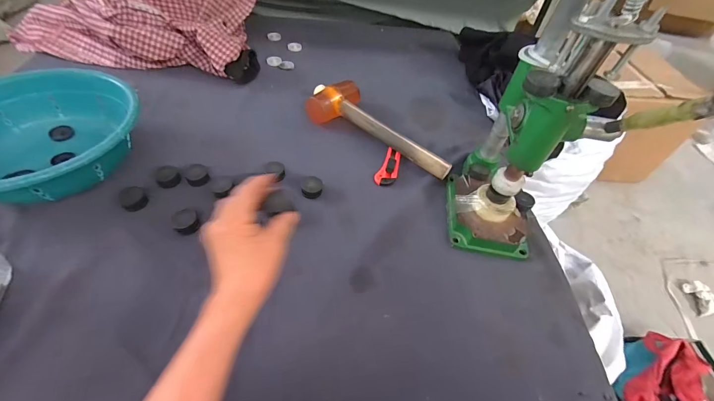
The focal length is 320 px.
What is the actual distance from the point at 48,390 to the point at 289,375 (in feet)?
0.769

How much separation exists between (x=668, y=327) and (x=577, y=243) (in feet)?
1.056

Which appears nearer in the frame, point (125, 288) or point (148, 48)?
point (125, 288)

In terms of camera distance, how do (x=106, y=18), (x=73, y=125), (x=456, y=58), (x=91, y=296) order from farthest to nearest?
1. (x=456, y=58)
2. (x=106, y=18)
3. (x=73, y=125)
4. (x=91, y=296)

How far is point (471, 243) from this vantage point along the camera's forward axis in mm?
463

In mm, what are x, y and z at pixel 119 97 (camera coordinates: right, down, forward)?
(-394, -171, 529)

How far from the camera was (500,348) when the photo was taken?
15.01 inches

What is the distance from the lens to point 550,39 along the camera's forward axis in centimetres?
39.4

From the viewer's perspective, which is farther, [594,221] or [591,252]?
[594,221]

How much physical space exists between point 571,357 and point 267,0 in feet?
2.999

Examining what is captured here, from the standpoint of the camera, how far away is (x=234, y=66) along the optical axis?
0.676 m

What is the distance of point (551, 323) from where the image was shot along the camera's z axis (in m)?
0.410

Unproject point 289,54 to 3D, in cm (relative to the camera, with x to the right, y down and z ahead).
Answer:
(-16.6, -35.8, 78.3)

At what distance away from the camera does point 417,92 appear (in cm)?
74.4

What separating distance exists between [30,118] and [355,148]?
55.9 centimetres

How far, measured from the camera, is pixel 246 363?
13.12 inches

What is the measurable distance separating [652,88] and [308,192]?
48.40 inches

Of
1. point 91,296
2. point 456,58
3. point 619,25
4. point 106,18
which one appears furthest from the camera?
point 456,58

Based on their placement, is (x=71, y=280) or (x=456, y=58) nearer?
(x=71, y=280)

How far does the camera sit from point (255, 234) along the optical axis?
31.9 cm

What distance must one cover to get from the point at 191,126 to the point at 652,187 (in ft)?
5.361

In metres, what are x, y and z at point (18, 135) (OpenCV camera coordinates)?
(-0.568, -0.109, 0.535)

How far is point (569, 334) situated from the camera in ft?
1.320
